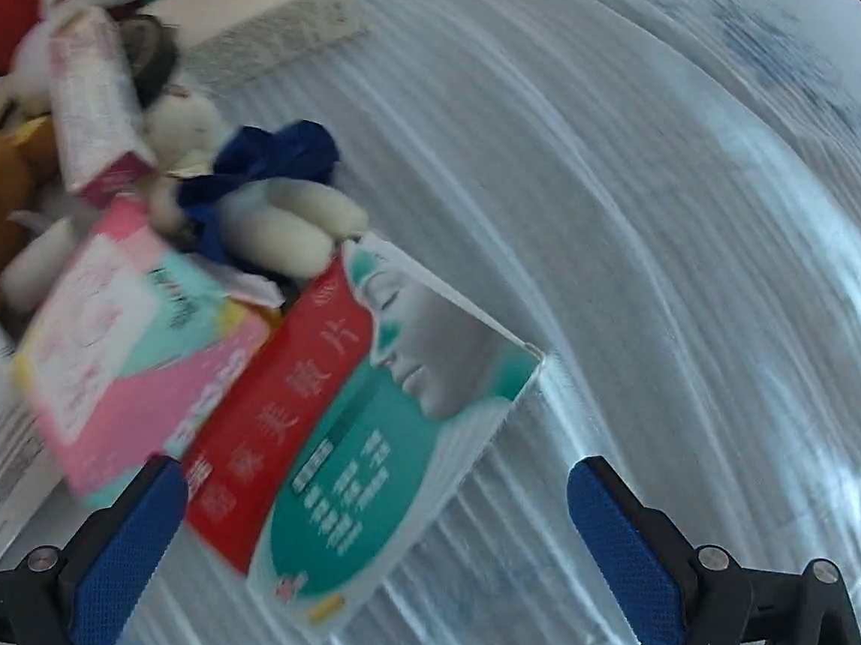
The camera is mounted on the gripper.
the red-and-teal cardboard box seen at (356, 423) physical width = 6.8 cm
